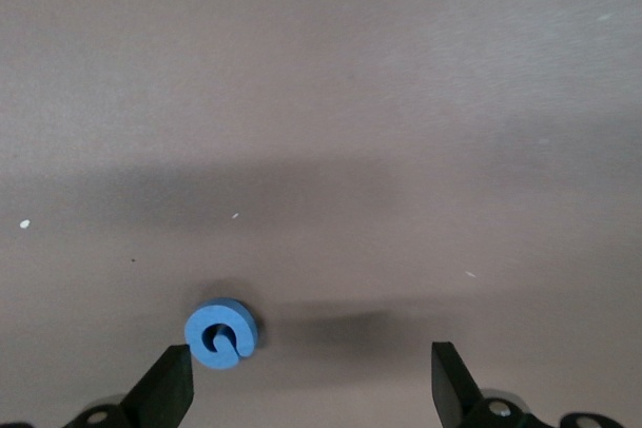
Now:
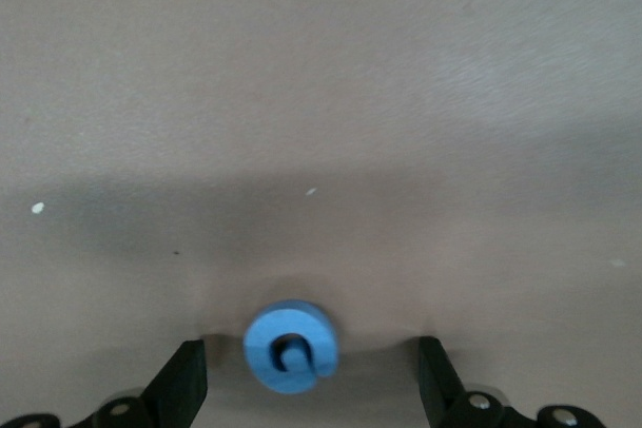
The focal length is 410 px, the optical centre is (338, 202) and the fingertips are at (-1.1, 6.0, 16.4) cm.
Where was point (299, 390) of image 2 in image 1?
[227, 366]
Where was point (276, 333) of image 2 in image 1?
[208, 323]
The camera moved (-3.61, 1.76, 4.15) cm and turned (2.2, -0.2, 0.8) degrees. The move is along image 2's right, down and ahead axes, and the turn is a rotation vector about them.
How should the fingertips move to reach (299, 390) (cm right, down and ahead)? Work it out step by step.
Match in image 1: (227, 366)
Lens distortion: small
With the camera's turn undone = (227, 366) rotated by (-2.2, 0.2, -0.8) degrees = (229, 386)
Shift in x = 229 - 299 = -70 px
Pixels from centre = 229 - 338 = -109 px
Depth = (focal length * move right - pixels from centre * move ahead) / shift = (410 * (-3.61) - (-109) * 4.15) / (-70) = (-1480.1 - (-452.35)) / (-70) = -1027.75 / (-70) = 14.7 cm
Right of the camera = (x - centre x) * depth / focal length = (299 - 338) * 14.7 / 410 = -1.4 cm
Down from the camera = (y - centre y) * depth / focal length = (390 - 202) * 14.7 / 410 = 6.7 cm
From the fingertips = (right, down, depth) - fingertips = (-1.4, 6.7, 14.7) - (-1.1, 6.0, 16.4) = (-0.3, 0.7, -1.7) cm
Between the fingers? yes
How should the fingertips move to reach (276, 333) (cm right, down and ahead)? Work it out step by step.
Match in image 1: (208, 323)
Lens distortion: small
With the camera's turn undone = (208, 323) rotated by (-2.2, 0.2, -0.8) degrees = (210, 342)
Shift in x = 210 - 276 = -66 px
Pixels from centre = 210 - 338 = -128 px
Depth = (focal length * move right - pixels from centre * move ahead) / shift = (410 * (-3.61) - (-128) * 4.15) / (-66) = (-1480.1 - (-531.2)) / (-66) = -948.9 / (-66) = 14.4 cm
Right of the camera = (x - centre x) * depth / focal length = (276 - 338) * 14.4 / 410 = -2.2 cm
Down from the camera = (y - centre y) * depth / focal length = (333 - 202) * 14.4 / 410 = 4.6 cm
From the fingertips = (right, down, depth) - fingertips = (-2.2, 4.6, 14.4) - (-1.1, 6.0, 16.4) = (-1.1, -1.4, -2.0) cm
Between the fingers? maybe
